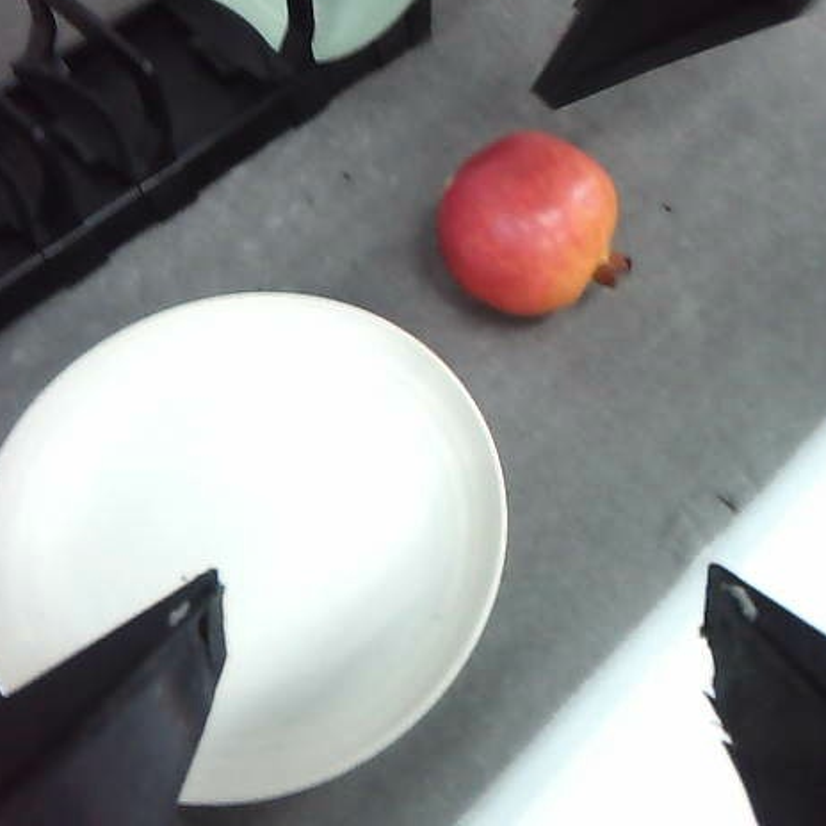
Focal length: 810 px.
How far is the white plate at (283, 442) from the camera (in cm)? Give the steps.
Actual size ≈ 20.2 cm
Edge pixels: (31, 406), (460, 667)
Size in the image = √((460 − 31)² + (667 − 406)²) = 502 px
Distance from the camera = focal length × actual size / size in the image = 810 × 20.2 / 502 = 32.6 cm
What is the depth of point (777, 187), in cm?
43.3
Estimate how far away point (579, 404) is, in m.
0.372
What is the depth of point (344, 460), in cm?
34.9
